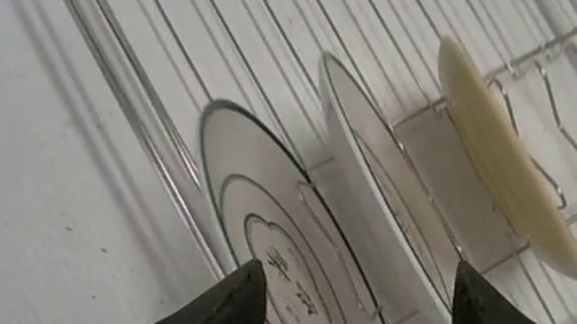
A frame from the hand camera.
Is the tan plate near 503,163 more or less of a hazard to an arm working on the left side of the view than to one on the right?
Options: more | less
less
For the longest reach from an image edge to the tan plate near 503,163, should the arm enter from the right or left edge?
Options: left | right
left
